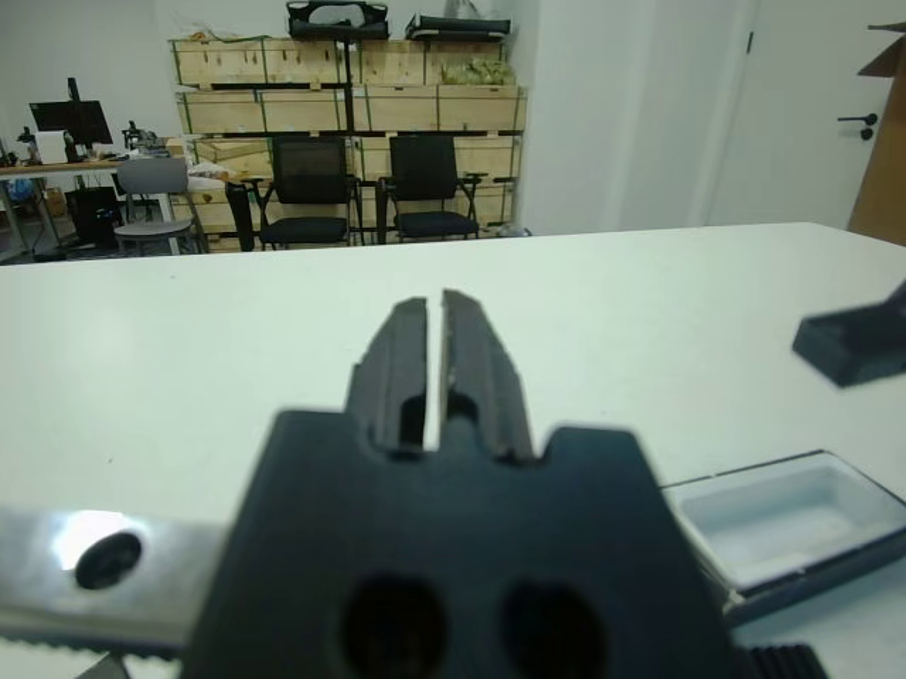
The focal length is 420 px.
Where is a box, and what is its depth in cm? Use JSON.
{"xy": [786, 517], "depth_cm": 18.1}
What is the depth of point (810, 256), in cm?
57.6
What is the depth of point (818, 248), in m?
0.62
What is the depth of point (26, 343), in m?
0.35
